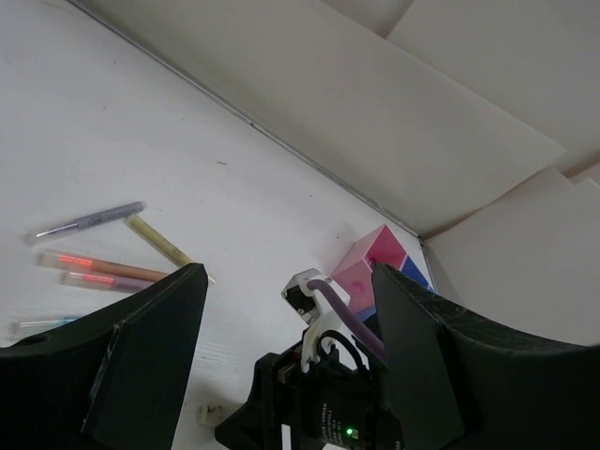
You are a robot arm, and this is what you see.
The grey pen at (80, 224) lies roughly 28.7 cm from the fingertips.
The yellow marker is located 30.0 cm from the end effector's fingertips.
